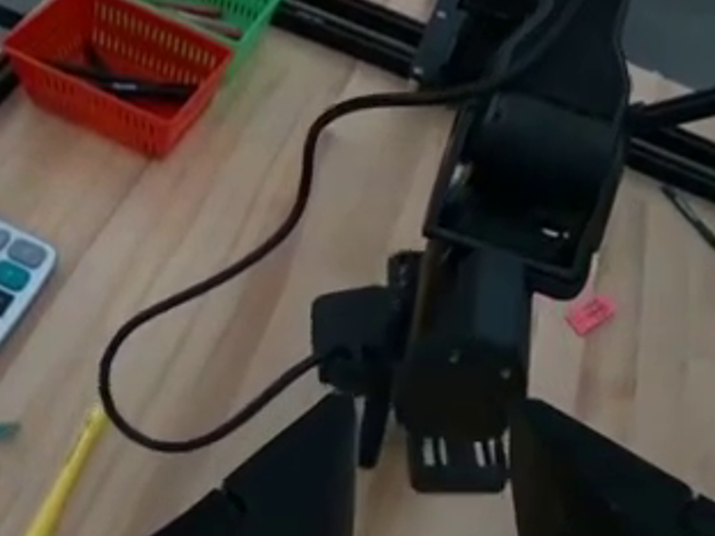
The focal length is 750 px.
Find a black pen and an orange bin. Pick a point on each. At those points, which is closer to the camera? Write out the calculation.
Black pen: at (677, 198), depth ≈ 76.5 cm
Orange bin: at (155, 49), depth ≈ 65.1 cm
Comparison: 65.1 < 76.5
Answer: orange bin
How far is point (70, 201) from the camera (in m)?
0.571
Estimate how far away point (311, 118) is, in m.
0.692
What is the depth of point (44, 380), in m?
0.489
